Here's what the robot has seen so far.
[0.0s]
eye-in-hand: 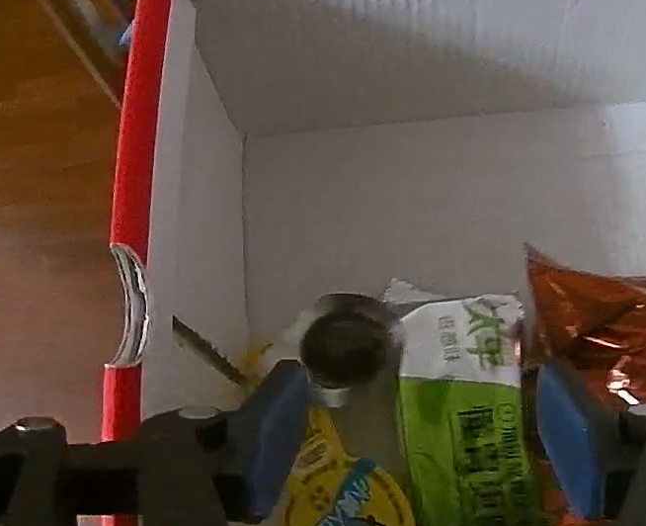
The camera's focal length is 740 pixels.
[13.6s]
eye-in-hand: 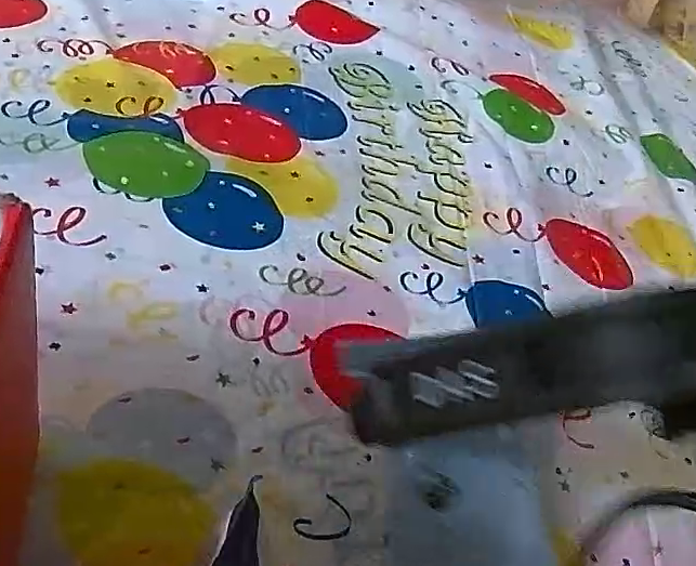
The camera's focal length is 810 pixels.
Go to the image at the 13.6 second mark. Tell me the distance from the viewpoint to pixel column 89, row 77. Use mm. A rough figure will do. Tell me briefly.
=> 362 mm.
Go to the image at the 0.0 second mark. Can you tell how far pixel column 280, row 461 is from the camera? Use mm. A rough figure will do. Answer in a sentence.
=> That's 109 mm.
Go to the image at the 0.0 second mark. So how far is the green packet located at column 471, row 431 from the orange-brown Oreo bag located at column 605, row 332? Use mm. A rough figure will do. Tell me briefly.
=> 54 mm
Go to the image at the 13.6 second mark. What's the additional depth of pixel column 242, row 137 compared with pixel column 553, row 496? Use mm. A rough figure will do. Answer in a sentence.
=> Pixel column 242, row 137 sits 76 mm further back.
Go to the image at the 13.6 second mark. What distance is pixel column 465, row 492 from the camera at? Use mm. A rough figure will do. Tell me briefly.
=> Approximately 276 mm.
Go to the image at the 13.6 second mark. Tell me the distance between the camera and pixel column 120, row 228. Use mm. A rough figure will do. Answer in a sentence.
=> It's roughly 306 mm from the lens.
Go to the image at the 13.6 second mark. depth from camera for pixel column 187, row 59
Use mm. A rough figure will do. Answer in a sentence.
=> It's about 389 mm away.
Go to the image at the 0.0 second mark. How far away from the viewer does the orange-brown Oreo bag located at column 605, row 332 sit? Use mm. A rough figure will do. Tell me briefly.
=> Roughly 188 mm.
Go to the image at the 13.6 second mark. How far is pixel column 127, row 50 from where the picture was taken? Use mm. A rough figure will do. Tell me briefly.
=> Depth: 382 mm.
